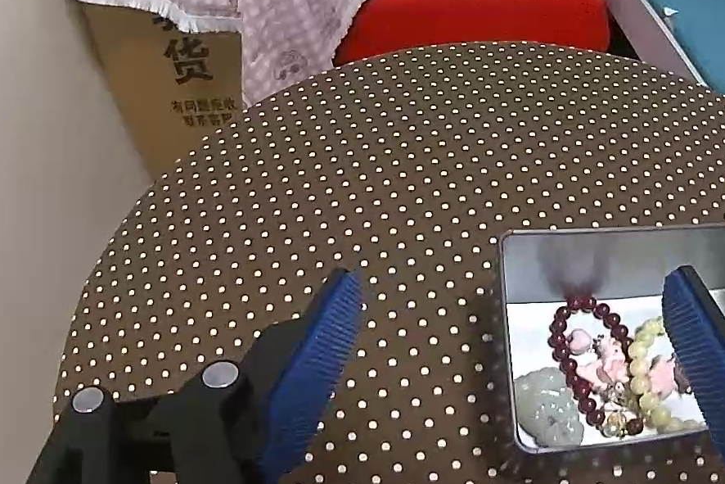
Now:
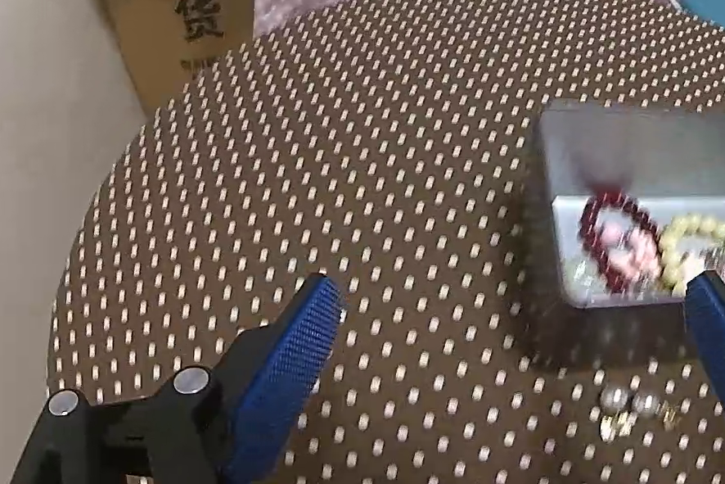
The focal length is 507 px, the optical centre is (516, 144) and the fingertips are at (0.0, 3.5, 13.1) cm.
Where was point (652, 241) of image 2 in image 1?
[622, 347]
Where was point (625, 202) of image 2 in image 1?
[597, 306]
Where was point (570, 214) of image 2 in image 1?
[540, 321]
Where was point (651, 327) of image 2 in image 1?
[615, 448]
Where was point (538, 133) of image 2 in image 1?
[499, 267]
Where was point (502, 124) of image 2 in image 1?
[475, 219]
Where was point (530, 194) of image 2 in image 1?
[496, 315]
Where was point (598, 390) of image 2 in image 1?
out of view
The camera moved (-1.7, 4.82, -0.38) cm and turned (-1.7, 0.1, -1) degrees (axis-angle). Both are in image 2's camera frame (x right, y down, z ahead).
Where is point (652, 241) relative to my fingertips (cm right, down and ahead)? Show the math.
Match in image 1: (622, 347)
Lens distortion: too large to triangulate
Estimated depth ≈ 24.5 cm
Right of the camera ≈ 6.8 cm
Down from the camera ≈ 4.9 cm
Offset = (right, down, depth) - fingertips = (6.8, 4.9, 24.5) - (0.0, 3.5, 13.1) = (6.8, 1.4, 11.4) cm
Is that point where the fingertips would close? no
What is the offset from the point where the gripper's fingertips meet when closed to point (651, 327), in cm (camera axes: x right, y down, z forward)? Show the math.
Match in image 1: (615, 448)
Lens distortion: too large to triangulate
Estimated depth ≈ 17.2 cm
Right of the camera ≈ 4.9 cm
Down from the camera ≈ 6.7 cm
Offset = (right, down, depth) - fingertips = (4.9, 6.7, 17.2) - (0.0, 3.5, 13.1) = (4.9, 3.2, 4.1) cm
Is that point where the fingertips would close? no
